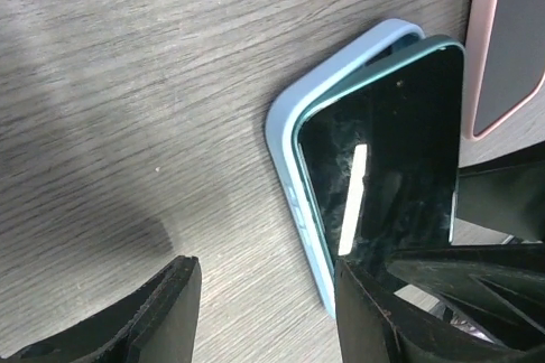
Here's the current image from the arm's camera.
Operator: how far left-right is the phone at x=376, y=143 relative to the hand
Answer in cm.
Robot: Maybe 4.2 cm to the right.
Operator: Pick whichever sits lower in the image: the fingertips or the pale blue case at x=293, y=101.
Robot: The fingertips are lower in the image.
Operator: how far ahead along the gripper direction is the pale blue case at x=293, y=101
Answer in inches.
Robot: 1.5 in or so.
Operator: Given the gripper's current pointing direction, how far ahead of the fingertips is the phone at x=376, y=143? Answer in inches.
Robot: Roughly 1.8 in.
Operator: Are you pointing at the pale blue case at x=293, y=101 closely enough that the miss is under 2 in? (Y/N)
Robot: Y
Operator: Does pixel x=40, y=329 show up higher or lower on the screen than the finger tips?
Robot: In the camera image, pixel x=40, y=329 appears lower than the finger tips.
